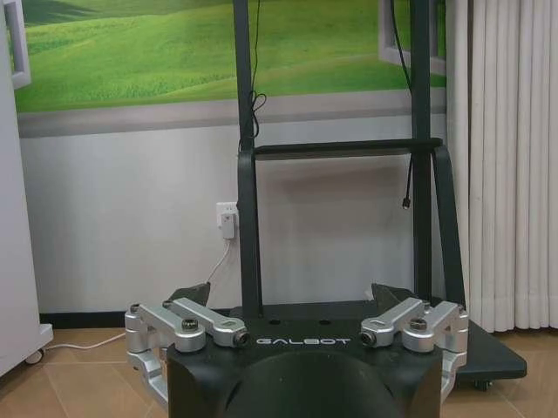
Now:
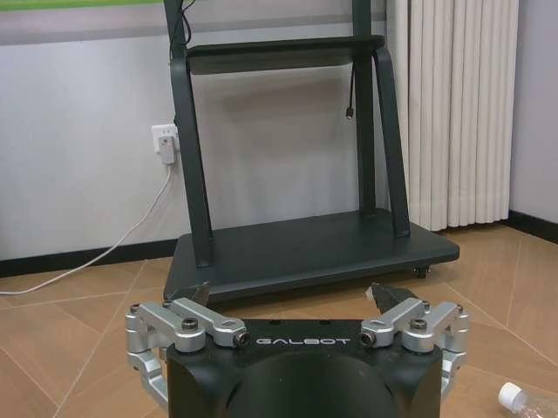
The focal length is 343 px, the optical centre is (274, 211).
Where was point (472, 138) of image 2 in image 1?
[542, 234]
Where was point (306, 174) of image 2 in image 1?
[360, 256]
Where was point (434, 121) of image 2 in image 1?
[497, 215]
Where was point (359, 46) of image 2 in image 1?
[417, 146]
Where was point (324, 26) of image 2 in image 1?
[384, 119]
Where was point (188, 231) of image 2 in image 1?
[240, 302]
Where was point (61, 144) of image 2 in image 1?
[138, 215]
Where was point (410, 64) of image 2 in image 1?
[470, 158]
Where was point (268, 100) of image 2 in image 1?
[326, 184]
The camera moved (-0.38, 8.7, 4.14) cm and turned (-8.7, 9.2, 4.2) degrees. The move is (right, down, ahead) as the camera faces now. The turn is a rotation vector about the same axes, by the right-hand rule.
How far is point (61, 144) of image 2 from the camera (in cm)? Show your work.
In image 1: (138, 215)
Lens distortion: small
With the camera's turn undone = (138, 215) rotated by (8.7, -9.2, -4.2) degrees = (67, 174)
Shift in y = 174 - 144 = 30 px
Pixels from centre = 174 - 211 = -37 px
Depth = (focal length × move down - pixels from centre × move ahead) / shift = (343 × 8.7 - (-37) × 4.14) / 30 = (2984.1 - (-153.18)) / 30 = 3137.28 / 30 = 104.6 cm
